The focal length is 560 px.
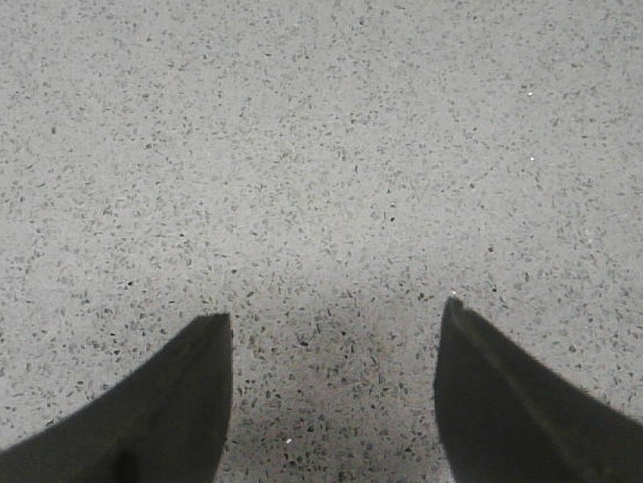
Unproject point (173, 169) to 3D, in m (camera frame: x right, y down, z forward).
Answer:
(-0.073, -0.035, 0.277)

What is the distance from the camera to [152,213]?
0.269 meters

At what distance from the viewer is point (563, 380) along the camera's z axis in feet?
0.285

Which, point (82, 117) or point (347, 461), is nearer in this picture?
point (347, 461)

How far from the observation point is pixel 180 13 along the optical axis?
30.9 cm

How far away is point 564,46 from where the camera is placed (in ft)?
0.987

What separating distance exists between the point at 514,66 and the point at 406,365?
0.169 metres

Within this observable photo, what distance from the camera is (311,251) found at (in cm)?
26.2

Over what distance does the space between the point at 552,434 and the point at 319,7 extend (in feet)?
0.932

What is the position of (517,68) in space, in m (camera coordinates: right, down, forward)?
(0.105, -0.093, 0.296)

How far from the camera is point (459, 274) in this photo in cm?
25.9

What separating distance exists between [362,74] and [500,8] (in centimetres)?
9.0

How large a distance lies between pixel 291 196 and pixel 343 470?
0.405 feet

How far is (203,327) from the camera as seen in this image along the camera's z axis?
10.8 centimetres

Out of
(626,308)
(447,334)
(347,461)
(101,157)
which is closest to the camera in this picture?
(447,334)

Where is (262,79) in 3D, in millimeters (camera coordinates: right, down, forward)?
(-31, -85, 294)

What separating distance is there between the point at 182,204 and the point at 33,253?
0.070m

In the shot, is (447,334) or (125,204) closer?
(447,334)

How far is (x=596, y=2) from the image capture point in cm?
31.1

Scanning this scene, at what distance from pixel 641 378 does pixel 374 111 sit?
173 mm

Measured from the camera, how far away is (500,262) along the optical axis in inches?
10.25

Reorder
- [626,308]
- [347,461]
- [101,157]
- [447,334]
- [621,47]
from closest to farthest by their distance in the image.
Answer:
[447,334]
[347,461]
[626,308]
[101,157]
[621,47]
